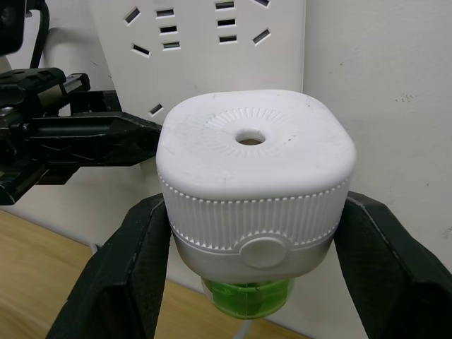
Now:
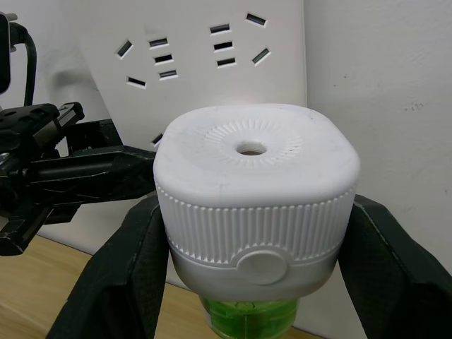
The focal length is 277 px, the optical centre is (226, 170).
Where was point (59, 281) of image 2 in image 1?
[34, 262]
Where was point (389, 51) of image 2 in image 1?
[384, 41]
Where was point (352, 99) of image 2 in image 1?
[345, 87]
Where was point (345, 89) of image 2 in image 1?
[339, 76]
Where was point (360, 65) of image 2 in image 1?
[356, 53]
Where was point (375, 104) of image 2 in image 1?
[367, 94]
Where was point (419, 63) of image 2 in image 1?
[412, 55]
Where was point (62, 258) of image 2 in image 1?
[40, 240]
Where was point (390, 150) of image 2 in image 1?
[378, 142]
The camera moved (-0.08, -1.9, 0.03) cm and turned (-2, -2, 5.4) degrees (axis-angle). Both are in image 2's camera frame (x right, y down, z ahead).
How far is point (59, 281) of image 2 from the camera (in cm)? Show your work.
Same point in image 1: (34, 262)
Lens distortion: small
Corrected for the turn = (34, 262) rotated by (2, 2, -5.4) degrees = (59, 266)
Parallax in y = 266 − 281 = -15 px
Pixels from centre = 266 − 170 = 96 px
Depth = (focal length × move down − pixels from centre × move ahead) / parallax = (277 × (-1.9) − 96 × 0.03) / (-15) = (-526.3 − 2.88) / (-15) = -529.18 / (-15) = 35.3 cm
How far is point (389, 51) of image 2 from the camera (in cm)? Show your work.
Same point in image 1: (384, 41)
Lens distortion: small
Corrected for the turn = (384, 41) rotated by (2, 2, -5.4) degrees = (386, 11)
Parallax in y = 11 − 51 = -40 px
Pixels from centre = 11 − 170 = -159 px
Depth = (focal length × move down − pixels from centre × move ahead) / parallax = (277 × (-1.9) − (-159) × 0.03) / (-40) = (-526.3 − (-4.77)) / (-40) = -521.53 / (-40) = 13.0 cm
